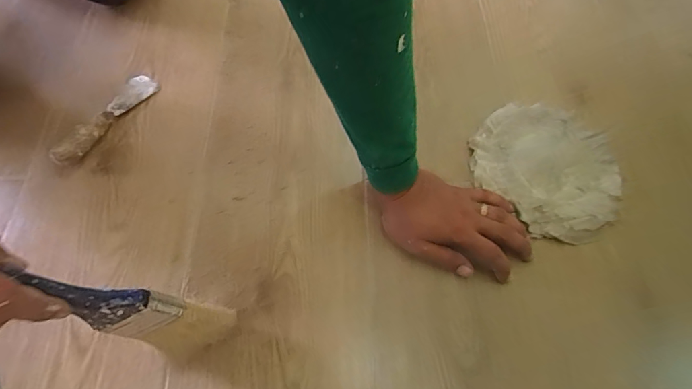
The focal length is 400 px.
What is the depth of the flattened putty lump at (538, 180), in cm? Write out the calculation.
Edges: (469, 168), (619, 168)
Real span ≈ 18.7 cm
Span in pixels = 619 - 469 = 150 px
Depth = focal length * real span / span in pixels = 400 * 18.7 / 150 = 49.9 cm
